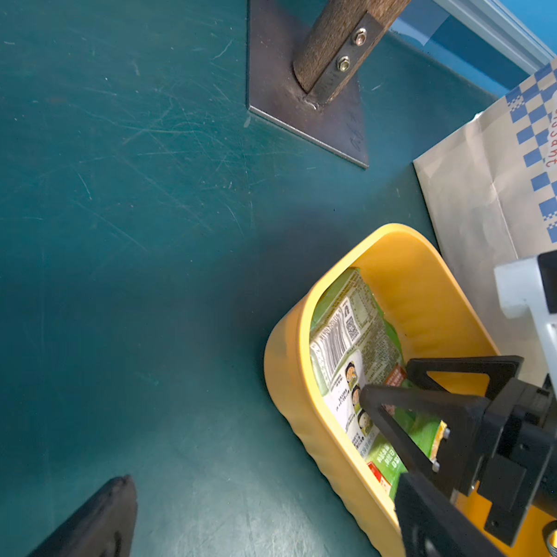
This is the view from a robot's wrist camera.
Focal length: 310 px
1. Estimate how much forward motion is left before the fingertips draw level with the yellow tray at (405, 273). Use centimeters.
approximately 15.5 cm
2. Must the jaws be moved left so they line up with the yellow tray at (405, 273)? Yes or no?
no
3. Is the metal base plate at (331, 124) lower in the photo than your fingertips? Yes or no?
no
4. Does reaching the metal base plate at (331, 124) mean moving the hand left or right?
right
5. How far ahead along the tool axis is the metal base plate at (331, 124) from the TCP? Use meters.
approximately 0.274 m
